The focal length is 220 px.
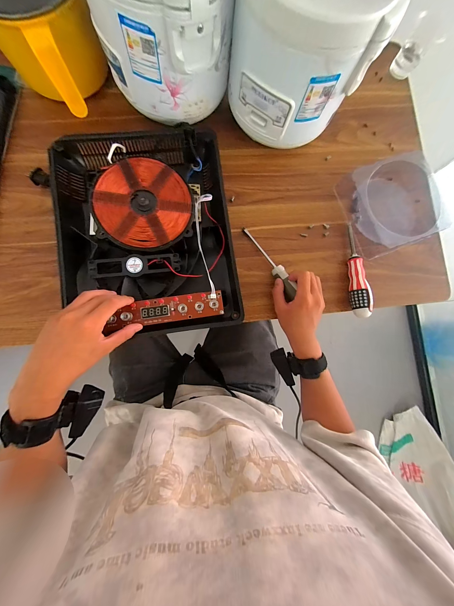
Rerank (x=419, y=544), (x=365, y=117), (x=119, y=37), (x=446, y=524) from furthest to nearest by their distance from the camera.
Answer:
1. (x=446, y=524)
2. (x=365, y=117)
3. (x=119, y=37)
4. (x=419, y=544)

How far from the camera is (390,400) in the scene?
3.770ft

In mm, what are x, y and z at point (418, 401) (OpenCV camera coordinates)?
(1026, 529, 1163)

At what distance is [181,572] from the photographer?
0.159m

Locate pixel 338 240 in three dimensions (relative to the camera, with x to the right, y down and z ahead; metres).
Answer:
(0.223, -0.124, 0.432)

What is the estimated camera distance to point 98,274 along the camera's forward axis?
34.2cm

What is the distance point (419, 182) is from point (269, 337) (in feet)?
1.506

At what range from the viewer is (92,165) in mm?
386

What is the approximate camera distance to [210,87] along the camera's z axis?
36.4 centimetres

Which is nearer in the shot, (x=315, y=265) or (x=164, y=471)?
(x=164, y=471)

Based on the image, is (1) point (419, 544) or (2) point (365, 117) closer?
(1) point (419, 544)

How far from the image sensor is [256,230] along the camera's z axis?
0.415 metres

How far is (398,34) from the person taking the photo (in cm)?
46.6

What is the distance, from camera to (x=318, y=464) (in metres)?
0.298

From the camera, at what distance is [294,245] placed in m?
0.421

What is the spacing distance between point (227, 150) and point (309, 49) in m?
0.185

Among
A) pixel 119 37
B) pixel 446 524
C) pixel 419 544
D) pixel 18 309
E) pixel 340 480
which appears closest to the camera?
pixel 419 544

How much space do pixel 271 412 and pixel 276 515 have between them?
315mm

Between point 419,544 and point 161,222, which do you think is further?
point 161,222

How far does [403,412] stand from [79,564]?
1453 mm

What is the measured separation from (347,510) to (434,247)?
1.669 feet

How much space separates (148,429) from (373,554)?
0.260 m

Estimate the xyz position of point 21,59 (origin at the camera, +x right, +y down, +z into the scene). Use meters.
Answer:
(-0.335, -0.396, 0.353)
